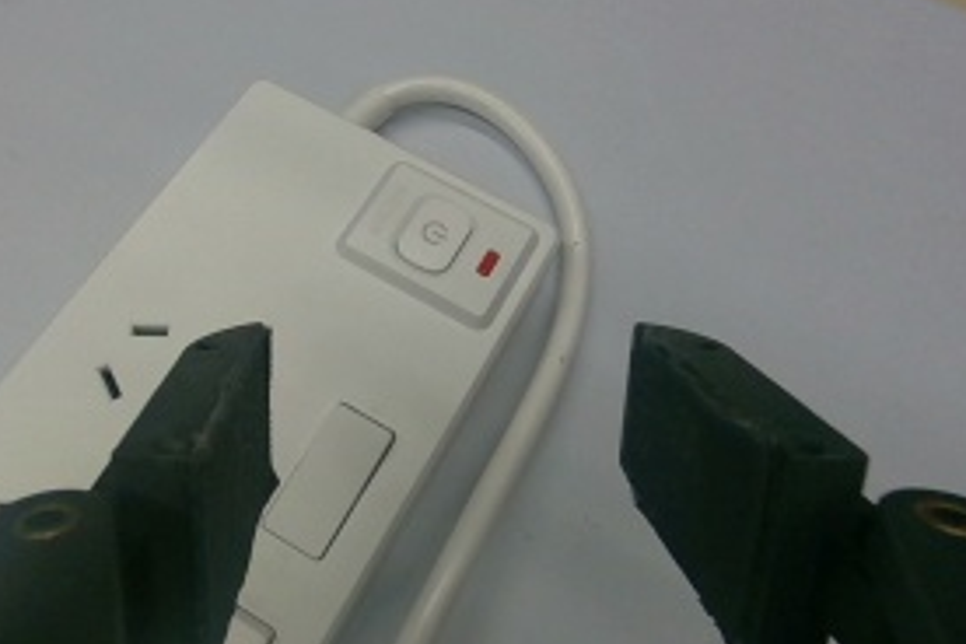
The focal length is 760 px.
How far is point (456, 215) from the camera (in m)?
0.171
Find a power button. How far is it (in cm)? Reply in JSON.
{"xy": [435, 232], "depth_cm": 16.9}
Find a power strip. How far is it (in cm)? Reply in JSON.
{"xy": [313, 236], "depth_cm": 17.0}
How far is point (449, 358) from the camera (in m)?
0.161
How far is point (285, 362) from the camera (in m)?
0.159
